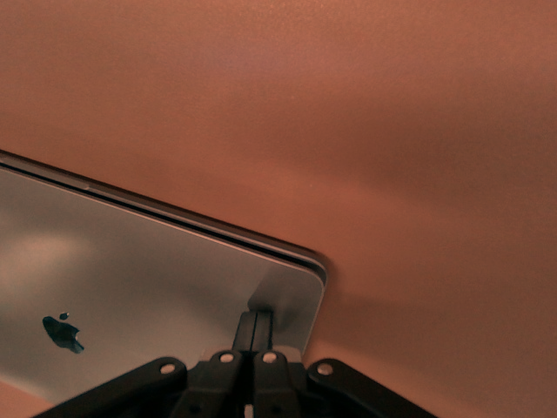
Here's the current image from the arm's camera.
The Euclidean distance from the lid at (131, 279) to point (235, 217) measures seven centimetres.
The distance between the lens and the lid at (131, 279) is eighteen centimetres.
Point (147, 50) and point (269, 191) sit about eight centimetres from each other.
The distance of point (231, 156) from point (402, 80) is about seven centimetres.
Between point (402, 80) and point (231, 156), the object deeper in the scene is point (231, 156).
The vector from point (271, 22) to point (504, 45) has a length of eight centimetres.
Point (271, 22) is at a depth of twelve centimetres.
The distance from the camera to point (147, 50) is fourteen centimetres.
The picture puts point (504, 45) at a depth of eleven centimetres.
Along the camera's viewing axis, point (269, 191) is fifteen centimetres out.
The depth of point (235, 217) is sixteen centimetres.
